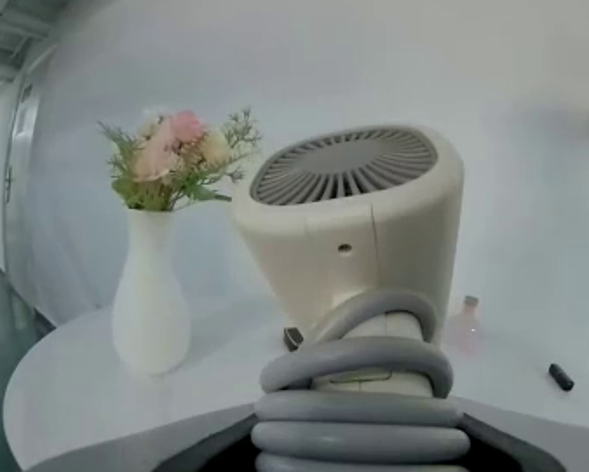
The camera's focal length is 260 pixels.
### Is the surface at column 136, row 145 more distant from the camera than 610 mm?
No

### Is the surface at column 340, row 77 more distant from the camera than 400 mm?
Yes

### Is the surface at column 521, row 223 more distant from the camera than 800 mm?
No

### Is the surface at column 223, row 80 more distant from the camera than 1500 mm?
No

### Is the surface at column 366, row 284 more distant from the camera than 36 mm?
Yes

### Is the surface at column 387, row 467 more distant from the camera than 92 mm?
No

